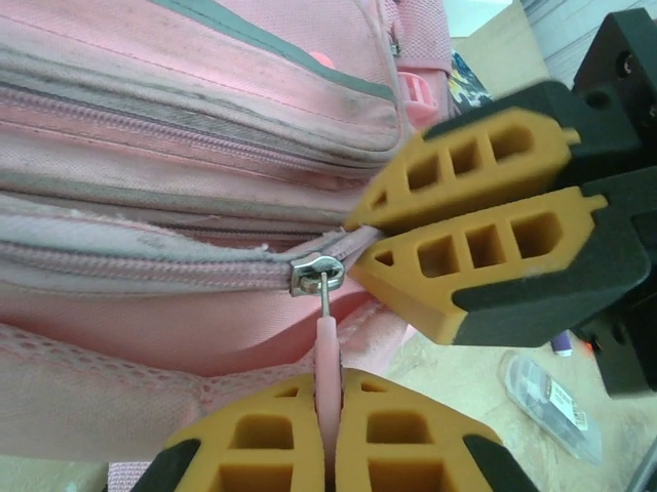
Can you tell how far the metal slider near x=313, y=273 is from the camera? About 107 mm.
Can you tell how far pixel x=619, y=105 is from the camera? About 95 mm.
Can you tell how far pixel x=505, y=28 is from the camera? About 607 mm.
Can you tell how far pixel x=388, y=286 is from the camera? About 102 mm.
